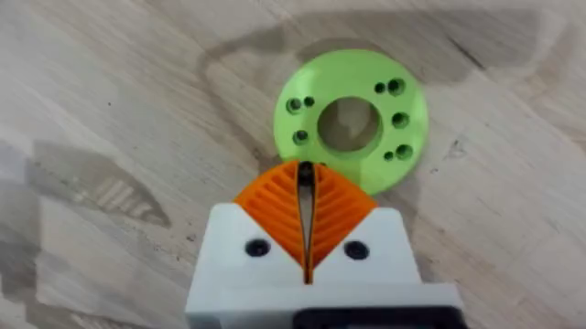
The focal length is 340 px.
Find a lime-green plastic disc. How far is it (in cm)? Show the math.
Location: (352, 72)
Edge pixels: (284, 87), (424, 143)
Apparent span = √((424 - 284)² + (143 - 87)²) = 151 px
True span ≈ 8.7 cm
Distance = focal length · true span / apparent span = 340 · 8.7 / 151 = 19.6 cm
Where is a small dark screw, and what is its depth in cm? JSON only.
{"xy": [357, 250], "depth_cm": 13.7}
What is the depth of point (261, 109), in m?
0.213
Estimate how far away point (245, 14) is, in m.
0.197
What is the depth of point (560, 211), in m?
0.220
